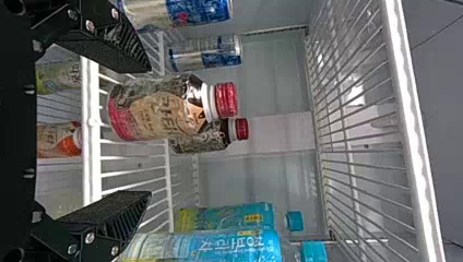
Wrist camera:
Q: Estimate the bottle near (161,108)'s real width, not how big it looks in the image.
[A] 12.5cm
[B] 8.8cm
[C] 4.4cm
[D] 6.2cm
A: [D]
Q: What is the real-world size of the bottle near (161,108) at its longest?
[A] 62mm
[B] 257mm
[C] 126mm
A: [C]
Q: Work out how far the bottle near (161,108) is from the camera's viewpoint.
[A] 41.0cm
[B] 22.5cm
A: [B]
